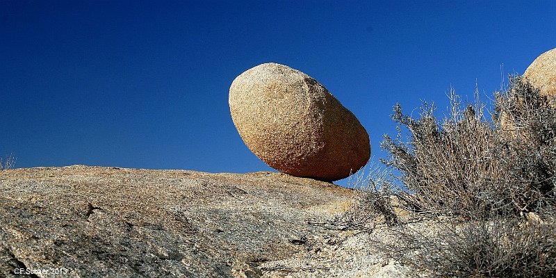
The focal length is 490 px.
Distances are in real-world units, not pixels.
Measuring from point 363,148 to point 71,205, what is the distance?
6832 mm

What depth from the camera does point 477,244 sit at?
317 cm

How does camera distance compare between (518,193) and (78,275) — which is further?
(518,193)

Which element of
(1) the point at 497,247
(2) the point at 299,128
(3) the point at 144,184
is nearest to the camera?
(1) the point at 497,247

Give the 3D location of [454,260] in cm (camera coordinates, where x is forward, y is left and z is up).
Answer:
(326, -117, -80)

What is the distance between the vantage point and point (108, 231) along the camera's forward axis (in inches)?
169

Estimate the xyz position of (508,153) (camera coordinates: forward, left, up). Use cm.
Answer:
(444, -207, -13)

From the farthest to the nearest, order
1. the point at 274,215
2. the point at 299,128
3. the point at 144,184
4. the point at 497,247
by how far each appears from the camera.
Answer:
the point at 299,128
the point at 144,184
the point at 274,215
the point at 497,247

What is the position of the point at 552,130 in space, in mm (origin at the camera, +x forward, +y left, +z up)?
(4695, -2604, 82)

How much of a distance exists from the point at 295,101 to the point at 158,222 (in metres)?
5.22

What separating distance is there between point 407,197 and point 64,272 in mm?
3419

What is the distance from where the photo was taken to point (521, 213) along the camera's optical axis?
14.1 feet

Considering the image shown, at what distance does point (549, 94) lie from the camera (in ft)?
20.4

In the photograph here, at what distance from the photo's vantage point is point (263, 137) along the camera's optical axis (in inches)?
390

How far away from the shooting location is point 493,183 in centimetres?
428

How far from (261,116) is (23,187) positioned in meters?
4.75

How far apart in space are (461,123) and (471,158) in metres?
0.58

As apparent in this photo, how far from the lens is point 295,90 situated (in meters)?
9.80

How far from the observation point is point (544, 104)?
558 centimetres

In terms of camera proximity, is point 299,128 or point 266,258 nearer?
point 266,258

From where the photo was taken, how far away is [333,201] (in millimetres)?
7863

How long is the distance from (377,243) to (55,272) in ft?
8.18

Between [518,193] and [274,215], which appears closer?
[518,193]
